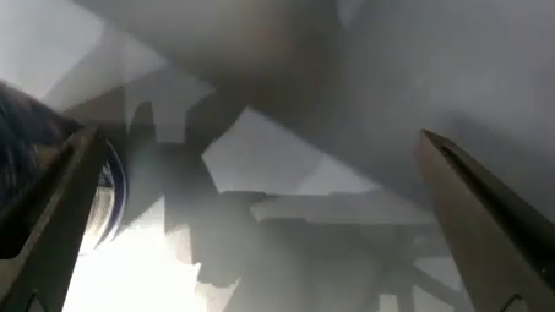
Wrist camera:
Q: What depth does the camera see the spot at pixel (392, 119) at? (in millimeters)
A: About 200 mm
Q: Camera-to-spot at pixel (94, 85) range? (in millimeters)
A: About 198 mm
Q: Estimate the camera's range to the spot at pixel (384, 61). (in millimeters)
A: About 205 mm
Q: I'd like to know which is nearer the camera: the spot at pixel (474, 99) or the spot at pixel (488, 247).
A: The spot at pixel (488, 247)
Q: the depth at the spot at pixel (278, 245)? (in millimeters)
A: About 186 mm
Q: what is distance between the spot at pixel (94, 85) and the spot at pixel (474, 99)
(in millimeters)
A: About 187 mm
